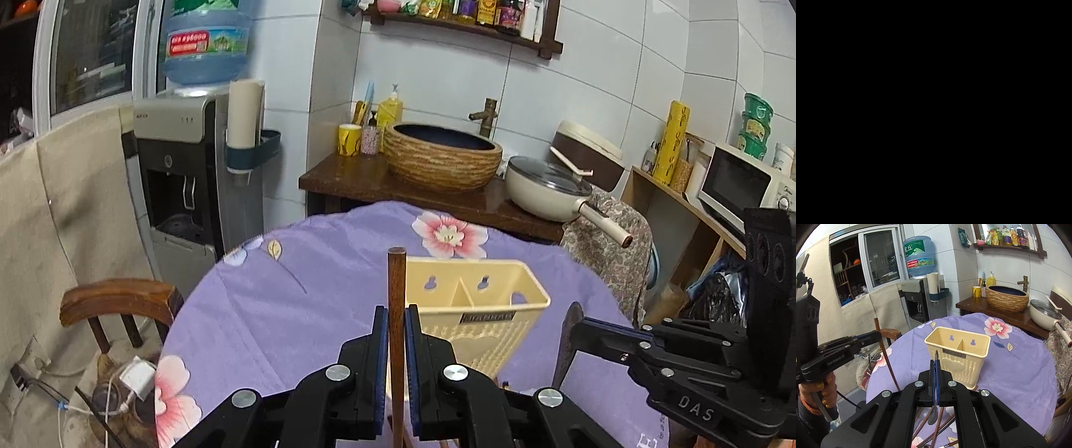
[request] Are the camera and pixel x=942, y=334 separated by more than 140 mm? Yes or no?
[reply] yes
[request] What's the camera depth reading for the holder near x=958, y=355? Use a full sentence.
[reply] The camera is separated from the holder near x=958, y=355 by 211 mm.
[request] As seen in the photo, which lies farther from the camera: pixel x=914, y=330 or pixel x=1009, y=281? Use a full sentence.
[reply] From the camera's viewpoint, the farther of pixel x=914, y=330 and pixel x=1009, y=281 is pixel x=1009, y=281.
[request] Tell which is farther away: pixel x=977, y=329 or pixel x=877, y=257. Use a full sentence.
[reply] Between pixel x=977, y=329 and pixel x=877, y=257, the more distant from the lens is pixel x=877, y=257.
